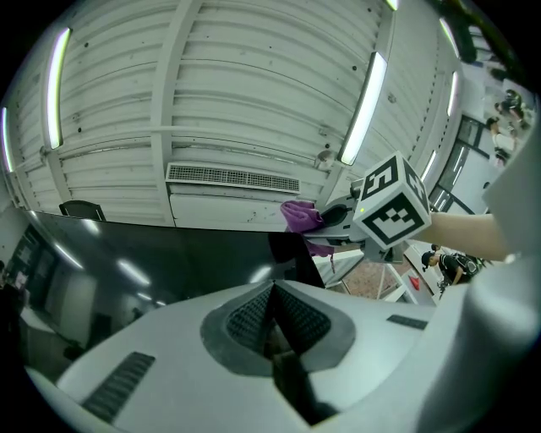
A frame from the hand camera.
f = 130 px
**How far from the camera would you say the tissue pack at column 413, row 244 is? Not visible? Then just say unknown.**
unknown

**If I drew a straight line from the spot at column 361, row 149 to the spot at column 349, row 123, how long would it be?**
425 mm

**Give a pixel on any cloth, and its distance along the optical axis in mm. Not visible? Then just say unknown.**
column 300, row 215, 214 mm

